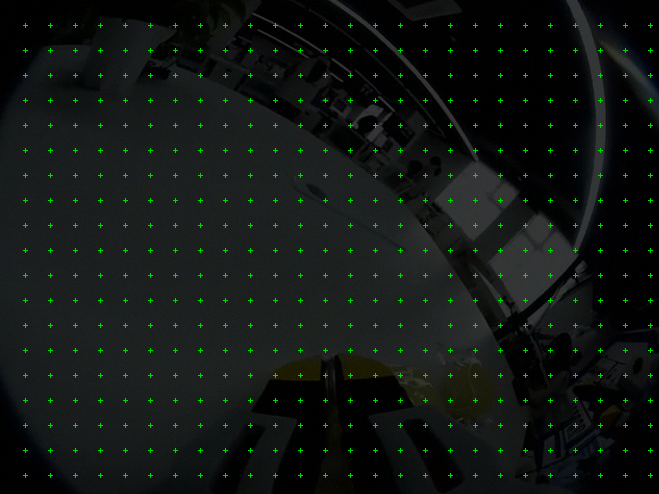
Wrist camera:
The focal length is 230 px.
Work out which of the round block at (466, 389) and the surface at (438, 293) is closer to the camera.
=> the round block at (466, 389)
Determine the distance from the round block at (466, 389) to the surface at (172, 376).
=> 26.2 centimetres
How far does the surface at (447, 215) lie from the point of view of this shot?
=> 442.5 centimetres
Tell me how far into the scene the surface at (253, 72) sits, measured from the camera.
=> 214.5 centimetres
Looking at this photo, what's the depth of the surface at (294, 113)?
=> 227.3 centimetres
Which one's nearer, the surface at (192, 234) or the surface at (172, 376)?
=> the surface at (172, 376)
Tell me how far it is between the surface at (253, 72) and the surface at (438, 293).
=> 315.1 centimetres
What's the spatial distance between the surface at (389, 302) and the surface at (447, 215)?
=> 490.1 centimetres
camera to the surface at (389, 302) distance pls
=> 27.5 centimetres
